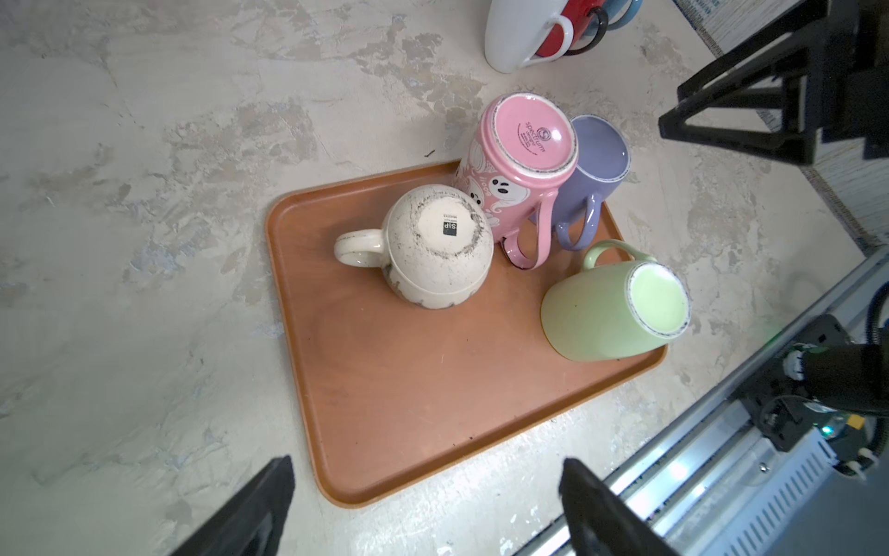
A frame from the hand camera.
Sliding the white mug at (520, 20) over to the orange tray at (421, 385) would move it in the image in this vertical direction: down.
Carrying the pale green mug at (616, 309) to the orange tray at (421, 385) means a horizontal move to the left in the frame.
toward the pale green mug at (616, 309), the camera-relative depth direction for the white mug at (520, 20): closer
